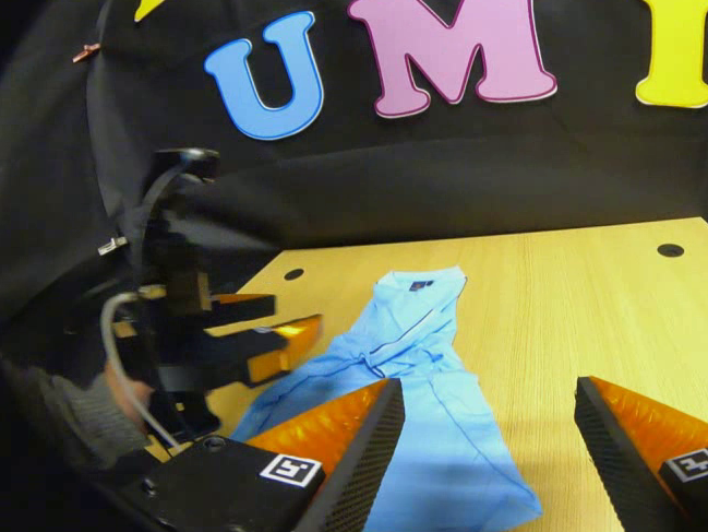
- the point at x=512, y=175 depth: 60.1 cm.
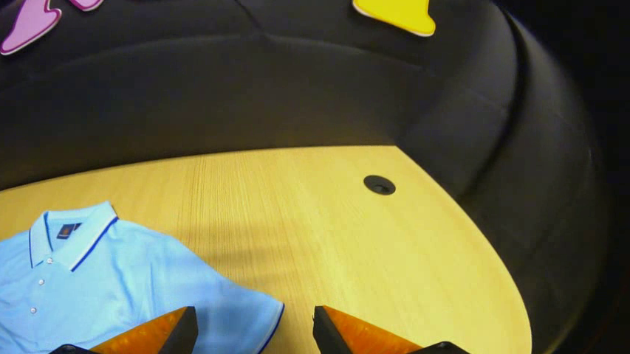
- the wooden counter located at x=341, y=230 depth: 29.1 cm.
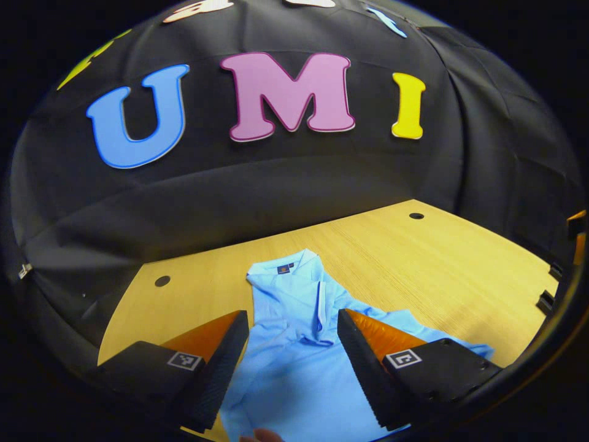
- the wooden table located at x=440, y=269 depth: 34.3 cm.
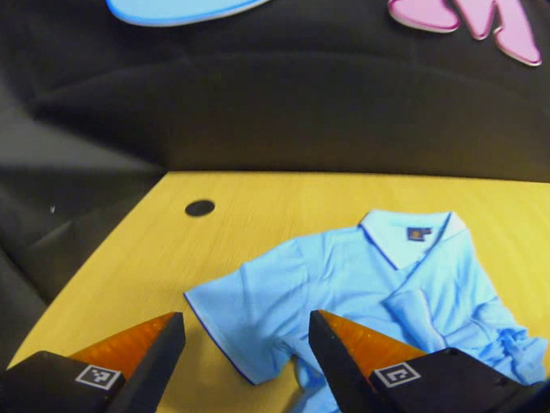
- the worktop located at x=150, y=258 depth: 33.2 cm.
